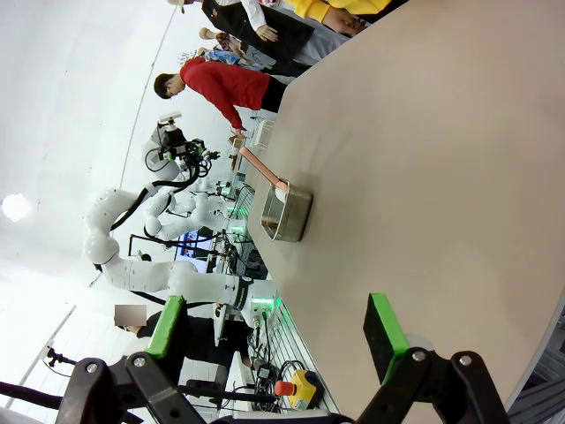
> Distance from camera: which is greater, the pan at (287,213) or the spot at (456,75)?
pan at (287,213)
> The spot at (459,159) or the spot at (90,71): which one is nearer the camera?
spot at (459,159)
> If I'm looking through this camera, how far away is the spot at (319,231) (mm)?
575
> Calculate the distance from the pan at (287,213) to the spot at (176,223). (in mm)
1808
